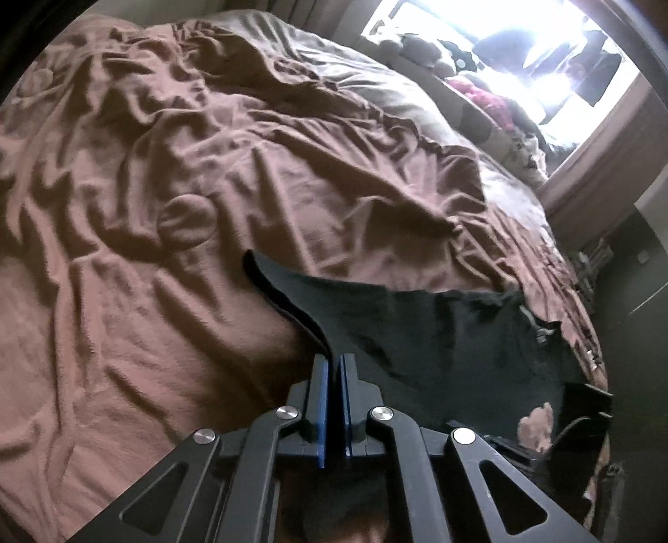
### If I'm looking through this camera, how far away is the surface at (186, 116) in centimeters? No need to be exact.
22 cm

### Check if the surface at (223, 238) is closer to camera than the surface at (304, 188).
yes

### In three-dimensional space, how far apart are the surface at (186, 116) and the surface at (479, 371) in centimeters? No need to be exact.
42 cm

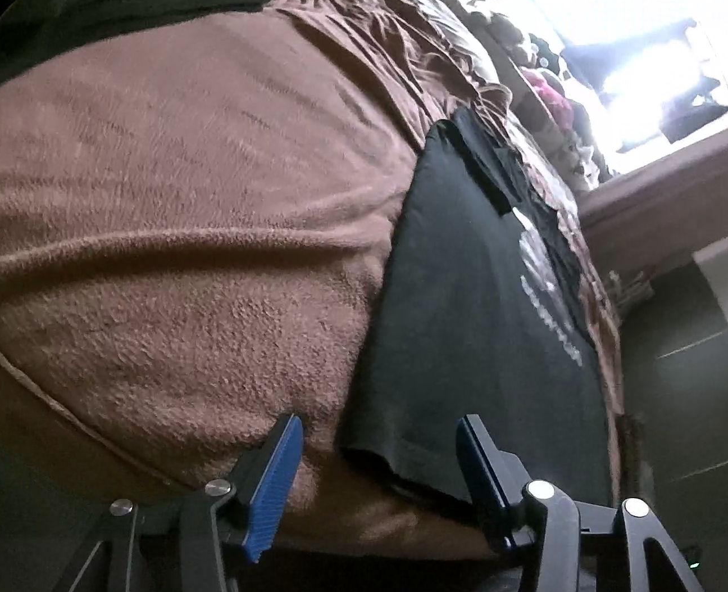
### If I'm looking through this camera, how far away is the surface at (90, 289) in centimeters? No need to be exact.
8 cm

### Check if the surface at (559, 284) is closer to camera than the surface at (139, 127).
no

### In three-dimensional space, how far apart are the surface at (666, 340) and the surface at (621, 439) in centimeters? No need to be exact.
134 cm

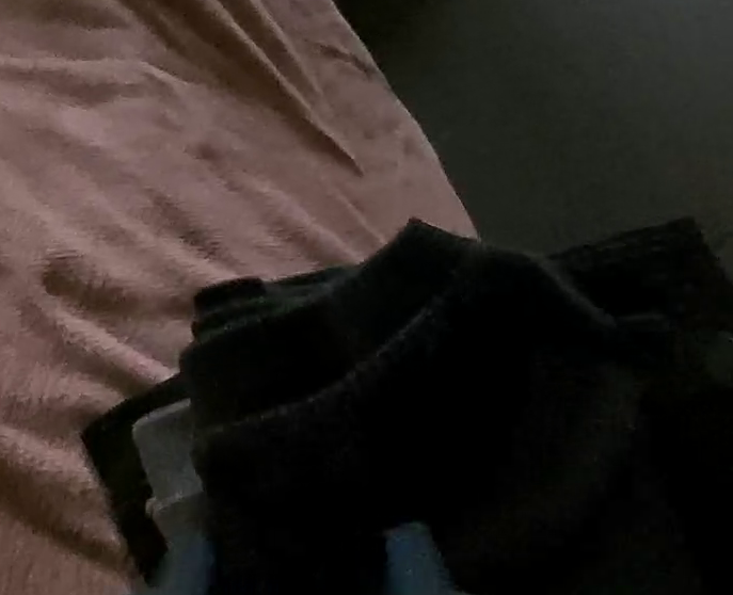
### If I'm looking through this camera, how far away is the surface at (485, 70) in centimeters? No need to be exact.
117 cm

### Check if the surface at (86, 403) is closer to camera than the surface at (134, 150).
yes

### In three-dimensional space, how far apart are the surface at (485, 70) and the surface at (238, 100) in centimeters? No need to be exact.
100 cm

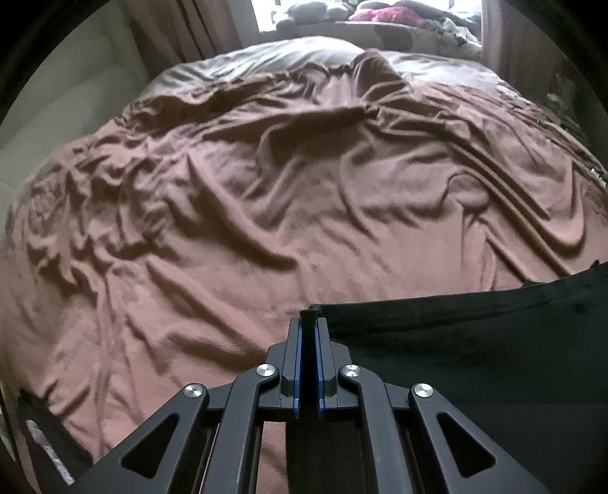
### If I'm looking through this camera, how far away is the surface at (262, 213) in centimeters? No need to be exact.
23 cm

### Check if the surface at (375, 178) is closer to camera than the surface at (276, 281).
no

### In three-dimensional space, how far apart are the surface at (265, 309) and the surface at (262, 213) in centimeters? No need to be exact.
10 cm

